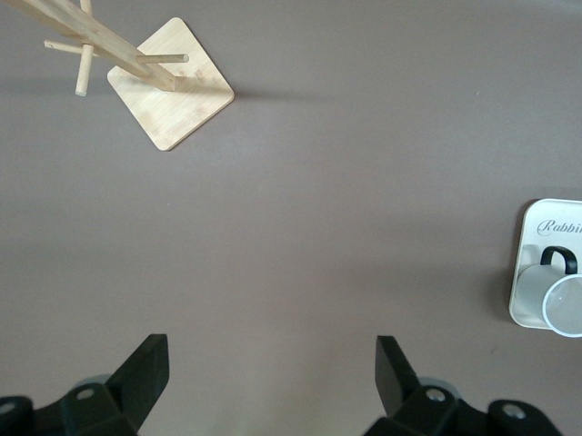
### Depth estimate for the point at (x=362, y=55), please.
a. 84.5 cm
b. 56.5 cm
b

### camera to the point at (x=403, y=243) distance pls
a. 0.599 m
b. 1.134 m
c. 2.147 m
a

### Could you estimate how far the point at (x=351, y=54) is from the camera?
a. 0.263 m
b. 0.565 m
b

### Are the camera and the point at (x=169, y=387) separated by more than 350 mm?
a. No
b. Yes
b

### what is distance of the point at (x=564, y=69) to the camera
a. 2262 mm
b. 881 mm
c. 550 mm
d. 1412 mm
c

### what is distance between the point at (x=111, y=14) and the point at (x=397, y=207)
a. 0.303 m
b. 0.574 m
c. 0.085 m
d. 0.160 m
b

